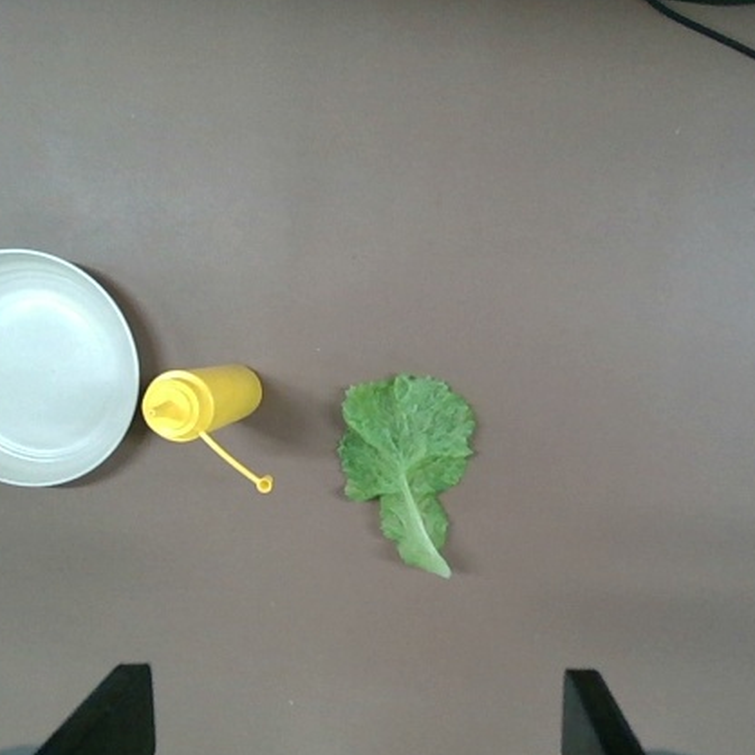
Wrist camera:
Trimming a strip off just one side edge, which side, right or left, would you crop to cut out the yellow squeeze bottle near (x=195, y=401) but keep the lettuce leaf? left
Which direction, left or right, would the yellow squeeze bottle near (x=195, y=401) travel in this view if relocated to the gripper's other side? right
